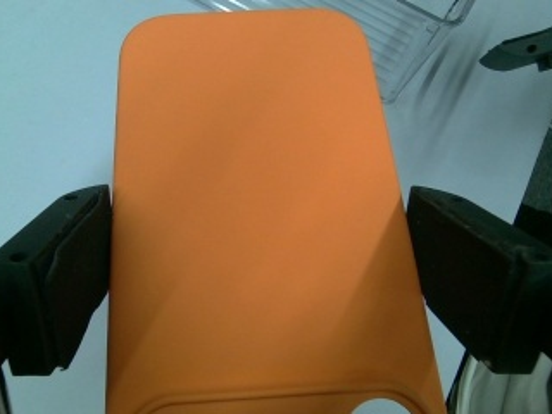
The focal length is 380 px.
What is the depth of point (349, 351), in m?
0.081
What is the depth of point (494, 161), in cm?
25.5
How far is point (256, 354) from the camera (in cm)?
8.0
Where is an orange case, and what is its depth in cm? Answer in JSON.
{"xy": [268, 323], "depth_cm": 8.2}
